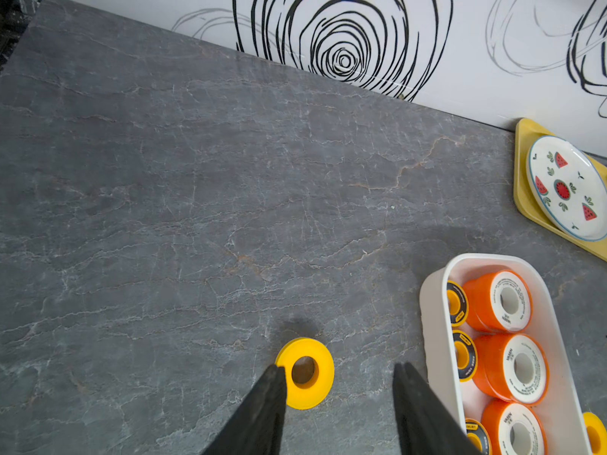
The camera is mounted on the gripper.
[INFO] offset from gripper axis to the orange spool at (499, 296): Right 19.7 cm; down 12.1 cm.
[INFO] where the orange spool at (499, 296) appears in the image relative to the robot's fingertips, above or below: Above.
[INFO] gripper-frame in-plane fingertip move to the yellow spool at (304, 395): Left 3.2 cm; down 15.1 cm.
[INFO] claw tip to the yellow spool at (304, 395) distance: 17.7 cm.
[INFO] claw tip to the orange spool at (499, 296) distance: 29.5 cm.
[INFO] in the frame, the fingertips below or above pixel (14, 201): Below.
